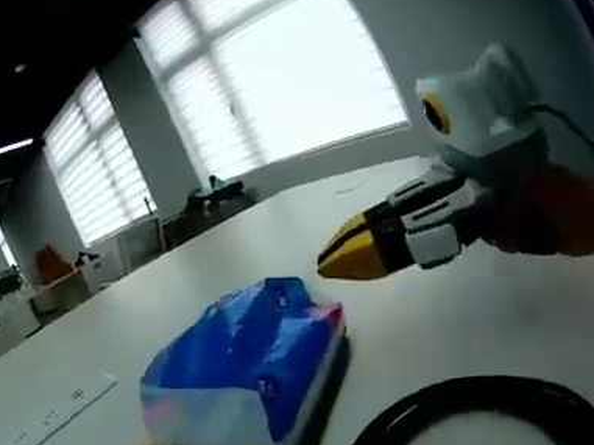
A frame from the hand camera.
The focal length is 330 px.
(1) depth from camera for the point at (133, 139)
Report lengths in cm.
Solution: 293.3cm from the camera.
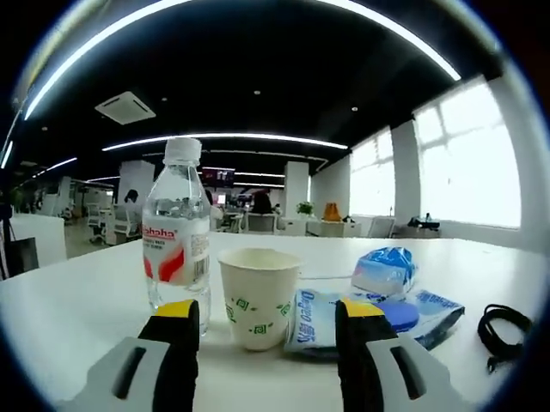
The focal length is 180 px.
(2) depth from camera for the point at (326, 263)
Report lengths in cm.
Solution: 43.2cm from the camera.
